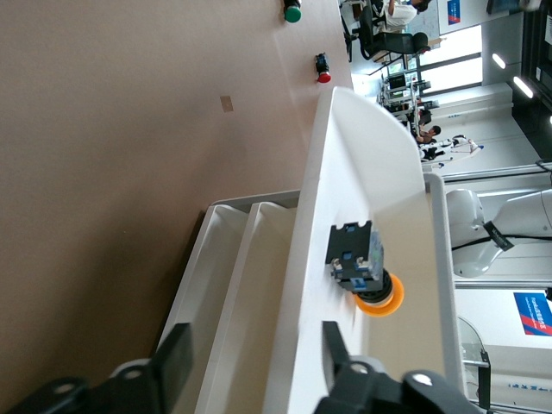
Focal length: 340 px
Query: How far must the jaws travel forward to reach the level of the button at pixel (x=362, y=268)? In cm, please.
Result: 5.0 cm.
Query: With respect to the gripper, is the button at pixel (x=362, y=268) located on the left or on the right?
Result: Right.
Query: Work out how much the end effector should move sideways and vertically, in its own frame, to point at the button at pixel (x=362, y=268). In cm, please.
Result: Right 6.4 cm and up 2.1 cm.
